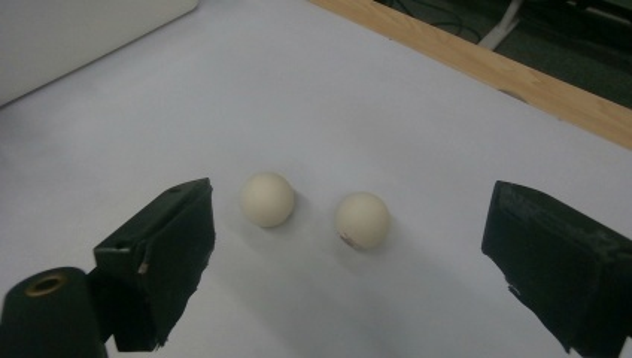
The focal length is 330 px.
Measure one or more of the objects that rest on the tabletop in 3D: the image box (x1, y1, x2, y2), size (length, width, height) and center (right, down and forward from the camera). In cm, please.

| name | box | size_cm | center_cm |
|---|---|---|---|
| white ball | [335, 192, 391, 249] | [3.5, 3.4, 3.8] | [3.1, 3.5, 23.0] |
| white ball | [240, 173, 295, 228] | [3.6, 3.3, 3.8] | [-3.5, 2.1, 23.6] |

